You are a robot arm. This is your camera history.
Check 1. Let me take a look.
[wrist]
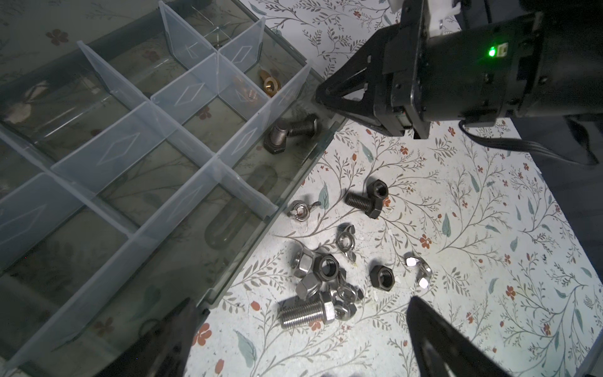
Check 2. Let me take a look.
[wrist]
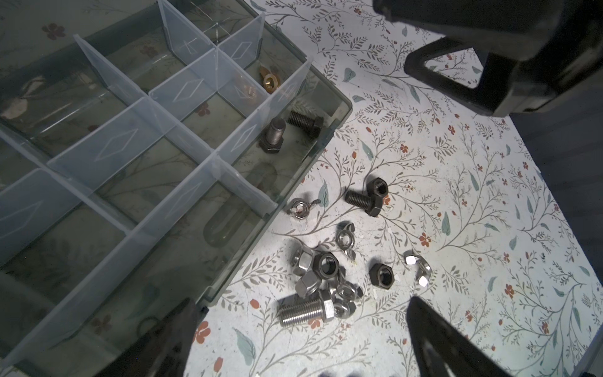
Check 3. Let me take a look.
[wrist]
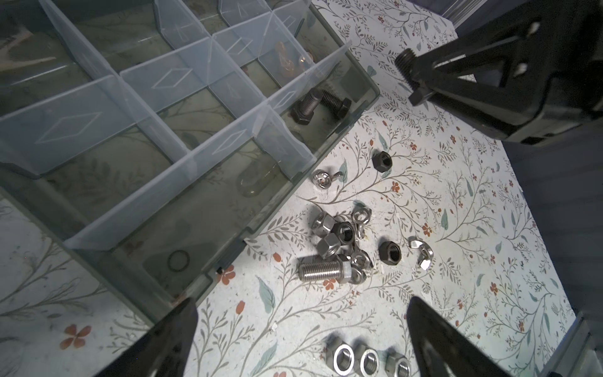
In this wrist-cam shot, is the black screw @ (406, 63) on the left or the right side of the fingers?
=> right
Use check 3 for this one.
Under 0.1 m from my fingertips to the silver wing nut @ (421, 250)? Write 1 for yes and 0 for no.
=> 0
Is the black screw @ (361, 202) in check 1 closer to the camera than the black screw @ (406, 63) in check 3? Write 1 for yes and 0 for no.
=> 0
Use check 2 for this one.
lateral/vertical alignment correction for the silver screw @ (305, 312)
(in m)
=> 0.003 right; 0.092 down
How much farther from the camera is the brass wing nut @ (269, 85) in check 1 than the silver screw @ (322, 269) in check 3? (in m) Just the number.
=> 0.056
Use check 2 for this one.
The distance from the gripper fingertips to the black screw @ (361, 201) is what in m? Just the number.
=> 0.174
